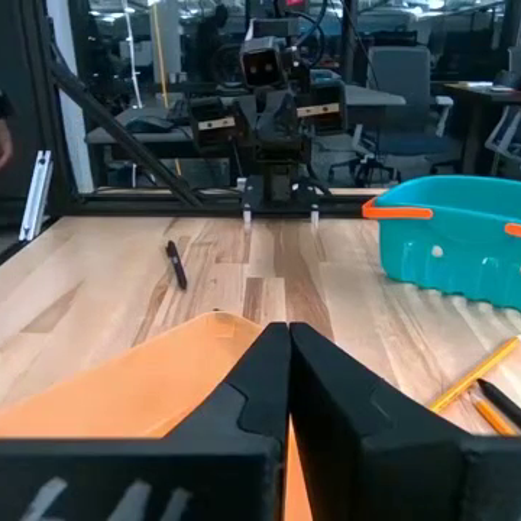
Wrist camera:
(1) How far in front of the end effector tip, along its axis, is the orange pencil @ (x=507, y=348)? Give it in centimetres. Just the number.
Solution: 26.0
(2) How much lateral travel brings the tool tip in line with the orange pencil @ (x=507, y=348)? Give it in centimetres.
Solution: right 21.7
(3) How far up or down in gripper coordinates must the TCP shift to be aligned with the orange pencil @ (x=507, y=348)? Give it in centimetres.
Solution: down 15.8
